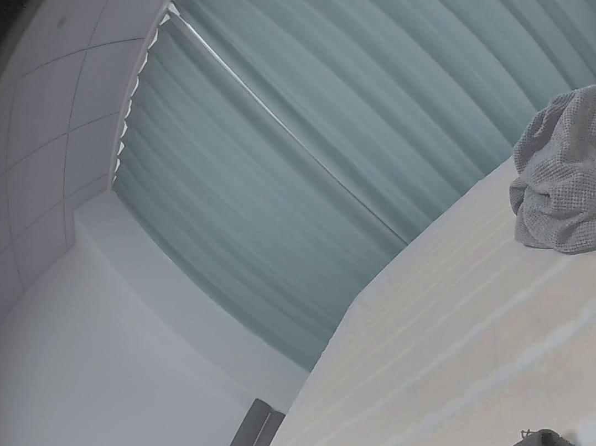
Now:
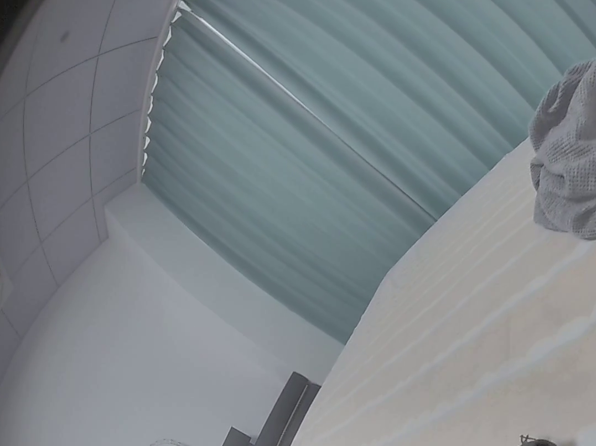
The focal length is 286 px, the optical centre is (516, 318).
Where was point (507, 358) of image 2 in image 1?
[498, 365]
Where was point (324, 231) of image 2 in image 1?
[293, 252]
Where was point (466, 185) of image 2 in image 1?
[438, 210]
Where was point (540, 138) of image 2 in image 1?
[525, 161]
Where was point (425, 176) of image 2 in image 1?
[397, 200]
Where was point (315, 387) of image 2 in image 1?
[279, 414]
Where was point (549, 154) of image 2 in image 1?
[534, 175]
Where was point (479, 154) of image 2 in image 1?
[451, 180]
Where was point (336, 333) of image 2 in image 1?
[299, 359]
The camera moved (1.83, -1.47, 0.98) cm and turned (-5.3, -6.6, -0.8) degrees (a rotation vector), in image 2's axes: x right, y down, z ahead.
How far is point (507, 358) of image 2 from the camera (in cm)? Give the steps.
In image 1: (498, 365)
Lens distortion: small
Without the rotation = (498, 365) rotated by (5.3, 6.6, 0.8) degrees = (531, 338)
Disparity in x = 531 - 507 = 24 px
Pixels from centre = 531 - 516 = 15 px
Depth = (focal length · move right - pixels from centre · move ahead) / disparity = (286 · 1.83 - 15 · 0.98) / 24 = (523.38 - 14.7) / 24 = 508.68 / 24 = 21.2 cm
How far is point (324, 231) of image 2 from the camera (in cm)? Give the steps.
In image 1: (293, 252)
Lens distortion: too large to triangulate
Depth by eye ≈ 160.5 cm
